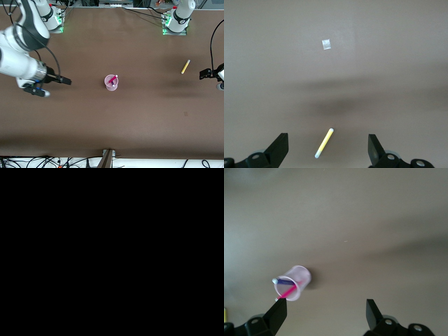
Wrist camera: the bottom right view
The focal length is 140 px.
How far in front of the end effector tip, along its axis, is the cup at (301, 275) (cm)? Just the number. 28.8
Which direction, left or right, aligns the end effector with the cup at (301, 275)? left
